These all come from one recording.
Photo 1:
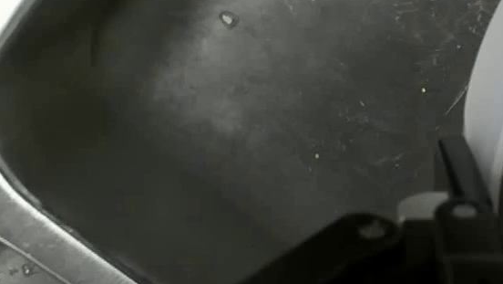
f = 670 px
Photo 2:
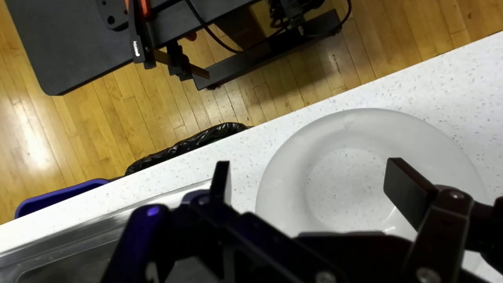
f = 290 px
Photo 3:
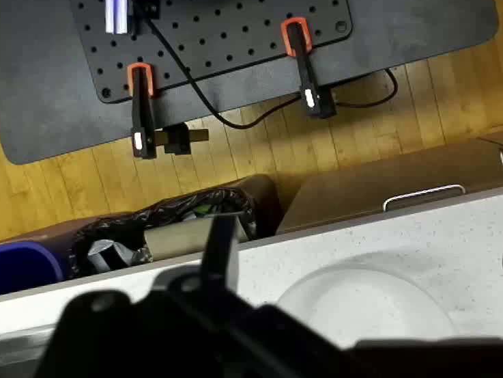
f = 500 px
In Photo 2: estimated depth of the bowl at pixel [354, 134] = 335 mm
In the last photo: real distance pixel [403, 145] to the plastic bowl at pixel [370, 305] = 924 mm
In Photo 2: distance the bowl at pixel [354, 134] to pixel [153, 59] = 273 mm
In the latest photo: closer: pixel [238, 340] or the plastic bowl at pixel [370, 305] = Pixel [238, 340]
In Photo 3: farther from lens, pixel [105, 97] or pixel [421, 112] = Pixel [421, 112]
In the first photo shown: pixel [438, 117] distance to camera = 375 mm
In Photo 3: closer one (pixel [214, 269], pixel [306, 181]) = Pixel [214, 269]
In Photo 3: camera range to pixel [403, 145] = 1389 mm
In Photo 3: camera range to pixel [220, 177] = 1482 mm
